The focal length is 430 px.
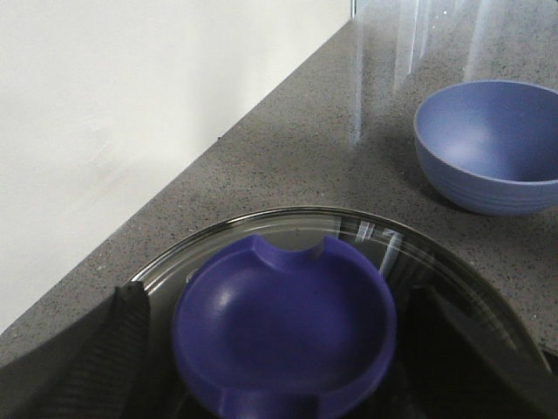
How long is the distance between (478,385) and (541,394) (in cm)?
1.2

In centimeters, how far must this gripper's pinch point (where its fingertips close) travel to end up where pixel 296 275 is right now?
2.0

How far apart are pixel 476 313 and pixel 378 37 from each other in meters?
0.590

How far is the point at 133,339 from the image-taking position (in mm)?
101

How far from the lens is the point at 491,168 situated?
1.393ft

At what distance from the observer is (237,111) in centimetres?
53.8

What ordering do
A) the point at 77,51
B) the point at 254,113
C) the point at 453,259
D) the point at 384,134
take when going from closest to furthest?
the point at 453,259
the point at 77,51
the point at 384,134
the point at 254,113

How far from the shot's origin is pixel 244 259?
5.37 inches

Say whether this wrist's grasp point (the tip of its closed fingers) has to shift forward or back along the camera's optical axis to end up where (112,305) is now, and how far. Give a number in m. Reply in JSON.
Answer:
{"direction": "back", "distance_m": 0.021}

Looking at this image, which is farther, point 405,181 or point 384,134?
point 384,134

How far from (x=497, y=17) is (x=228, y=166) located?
50.9 centimetres

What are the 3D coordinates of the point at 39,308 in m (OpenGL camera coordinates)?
(-0.203, -0.098, -0.367)

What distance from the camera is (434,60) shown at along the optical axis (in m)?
0.610

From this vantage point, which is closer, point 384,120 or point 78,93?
point 78,93

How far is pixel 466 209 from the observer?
1.312 feet

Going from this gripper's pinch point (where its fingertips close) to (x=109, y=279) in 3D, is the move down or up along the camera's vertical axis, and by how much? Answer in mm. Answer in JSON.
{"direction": "down", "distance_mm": 44}

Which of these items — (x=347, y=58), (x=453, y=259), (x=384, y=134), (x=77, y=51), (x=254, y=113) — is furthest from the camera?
(x=347, y=58)

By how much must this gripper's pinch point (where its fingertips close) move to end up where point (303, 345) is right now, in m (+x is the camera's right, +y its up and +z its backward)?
(0.007, -0.009, -0.003)

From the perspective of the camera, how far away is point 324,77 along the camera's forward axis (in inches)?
23.87

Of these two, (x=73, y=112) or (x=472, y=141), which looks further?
(x=472, y=141)

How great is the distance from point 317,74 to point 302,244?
0.448 meters

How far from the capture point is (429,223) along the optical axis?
394 mm

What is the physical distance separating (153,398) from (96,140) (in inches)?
10.35

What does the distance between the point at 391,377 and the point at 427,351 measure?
0.045 metres

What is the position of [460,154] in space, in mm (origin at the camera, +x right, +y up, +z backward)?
(183, 38, -436)

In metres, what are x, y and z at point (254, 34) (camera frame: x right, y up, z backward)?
(-0.030, 0.188, -0.515)

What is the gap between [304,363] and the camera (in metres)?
0.115
